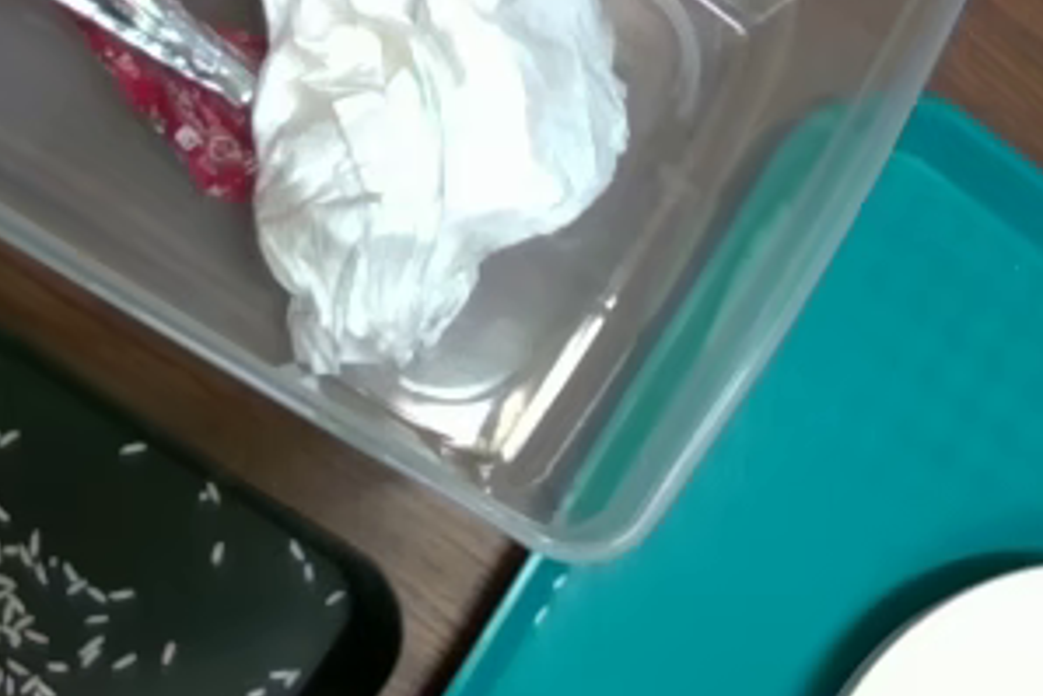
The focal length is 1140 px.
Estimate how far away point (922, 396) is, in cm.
37.8
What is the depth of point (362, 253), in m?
0.296
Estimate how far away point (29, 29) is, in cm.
31.5
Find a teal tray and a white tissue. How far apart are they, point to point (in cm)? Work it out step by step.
Teal tray: at (1016, 407), depth ≈ 38.5 cm
White tissue: at (442, 92), depth ≈ 29.4 cm
Gap across the image ≈ 20.8 cm
Depth gap = 38.5 − 29.4 = 9.1 cm
Total distance = √(gap across the image² + depth gap²) = √(20.8² + 9.1²) = 22.7 cm
